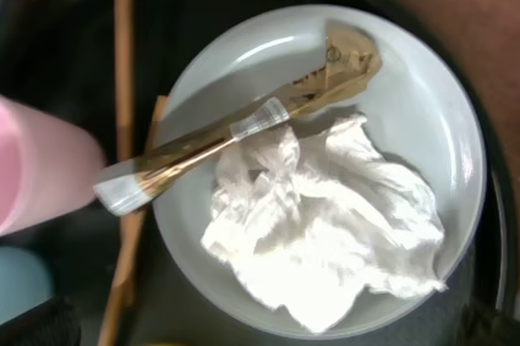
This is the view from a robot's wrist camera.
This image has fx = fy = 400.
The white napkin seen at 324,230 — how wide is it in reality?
12.5cm or so.
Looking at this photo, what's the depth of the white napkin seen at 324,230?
Estimated at 19.2cm.
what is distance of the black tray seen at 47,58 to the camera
Maybe 27.0cm.
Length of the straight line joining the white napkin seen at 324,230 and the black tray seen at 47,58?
It comes to 22.1cm.
